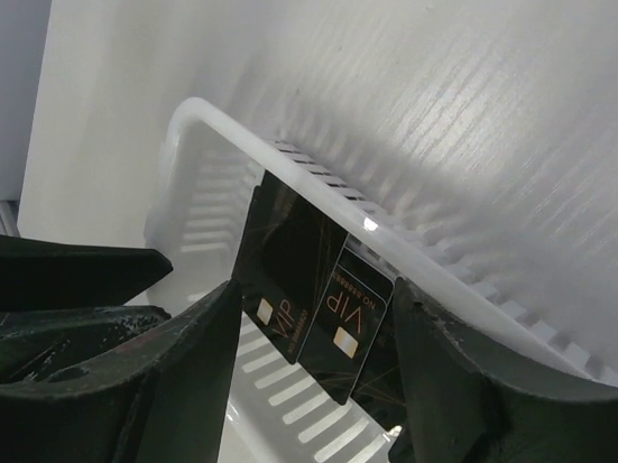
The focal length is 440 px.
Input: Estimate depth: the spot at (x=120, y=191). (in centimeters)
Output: Looks like 31.5 centimeters.
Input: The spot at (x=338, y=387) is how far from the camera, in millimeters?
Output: About 177 millimeters.
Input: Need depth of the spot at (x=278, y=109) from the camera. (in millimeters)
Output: Somewhere near 194 millimeters.
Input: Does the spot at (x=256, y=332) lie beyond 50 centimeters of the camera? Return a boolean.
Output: False
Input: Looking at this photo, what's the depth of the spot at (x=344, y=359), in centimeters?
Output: The spot at (x=344, y=359) sits about 17.2 centimeters away.
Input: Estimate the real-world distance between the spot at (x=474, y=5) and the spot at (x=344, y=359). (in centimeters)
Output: It comes to 13.1 centimeters.
